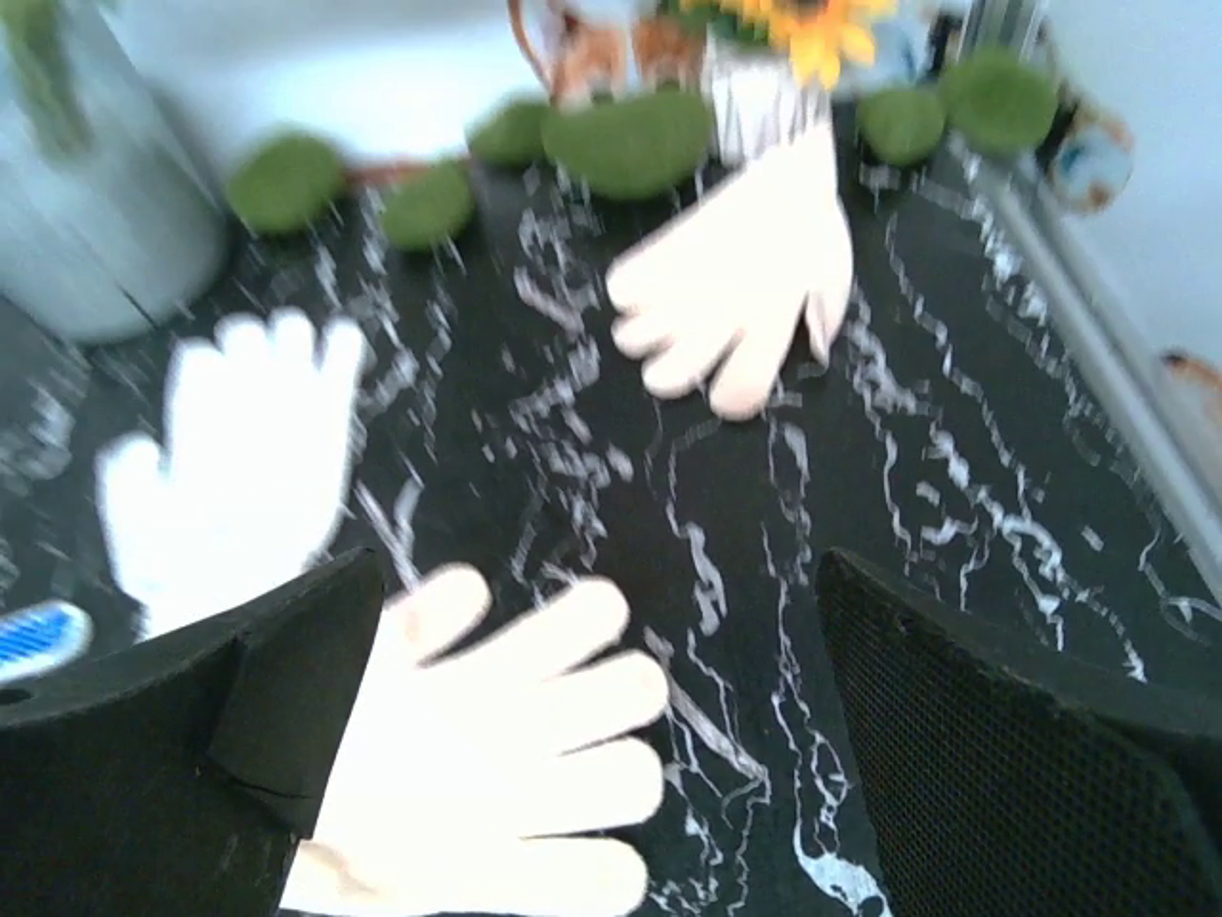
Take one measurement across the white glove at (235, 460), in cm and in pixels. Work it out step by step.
Physical span ≈ 14.9 cm
Endpoints: (97, 511), (352, 418)
Span in pixels = √((352 − 97)² + (511 − 418)²) = 271 px
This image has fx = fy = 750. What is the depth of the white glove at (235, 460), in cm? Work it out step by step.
Depth = focal length × physical span ÷ span in pixels = 750 × 14.9 ÷ 271 = 41.2 cm
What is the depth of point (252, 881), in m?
0.10
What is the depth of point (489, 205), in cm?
51.0
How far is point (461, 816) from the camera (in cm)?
29.0
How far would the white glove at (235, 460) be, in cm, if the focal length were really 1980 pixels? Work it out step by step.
Depth = focal length × physical span ÷ span in pixels = 1980 × 14.9 ÷ 271 = 108.9 cm
